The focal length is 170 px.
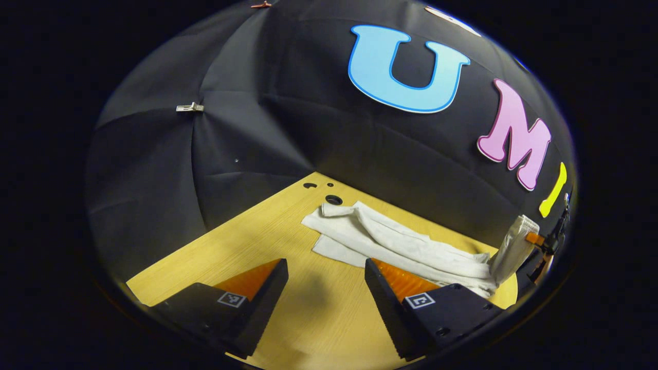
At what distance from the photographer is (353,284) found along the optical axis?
0.240 meters

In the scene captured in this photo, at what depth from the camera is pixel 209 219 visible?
21.98 inches

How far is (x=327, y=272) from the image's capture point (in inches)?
10.10

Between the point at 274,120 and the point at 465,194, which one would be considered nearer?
the point at 465,194

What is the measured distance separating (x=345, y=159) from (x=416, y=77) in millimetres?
353

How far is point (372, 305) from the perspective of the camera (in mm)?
203

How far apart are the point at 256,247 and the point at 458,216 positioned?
0.589m

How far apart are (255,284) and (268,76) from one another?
61.6 cm

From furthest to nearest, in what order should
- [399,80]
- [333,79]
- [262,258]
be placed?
[333,79] > [399,80] > [262,258]

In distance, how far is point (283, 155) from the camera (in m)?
0.561

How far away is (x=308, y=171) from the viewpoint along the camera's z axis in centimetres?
60.1

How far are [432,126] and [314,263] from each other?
441 millimetres

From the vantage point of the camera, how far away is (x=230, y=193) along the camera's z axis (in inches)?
22.33

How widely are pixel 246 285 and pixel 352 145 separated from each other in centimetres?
45.7

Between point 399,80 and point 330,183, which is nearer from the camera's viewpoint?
point 399,80

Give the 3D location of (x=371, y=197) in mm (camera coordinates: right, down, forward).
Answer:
(145, 32, 547)

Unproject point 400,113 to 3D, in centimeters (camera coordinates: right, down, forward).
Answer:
(17.9, -21.5, 34.7)

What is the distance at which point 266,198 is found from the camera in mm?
625

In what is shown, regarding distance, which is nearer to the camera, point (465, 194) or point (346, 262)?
point (346, 262)

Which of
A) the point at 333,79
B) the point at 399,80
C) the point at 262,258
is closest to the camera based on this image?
the point at 262,258

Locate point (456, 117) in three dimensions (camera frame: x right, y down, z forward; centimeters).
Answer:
(31.8, -20.2, 28.2)

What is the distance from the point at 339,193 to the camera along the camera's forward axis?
1.700 ft

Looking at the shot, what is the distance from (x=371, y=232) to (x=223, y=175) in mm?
554
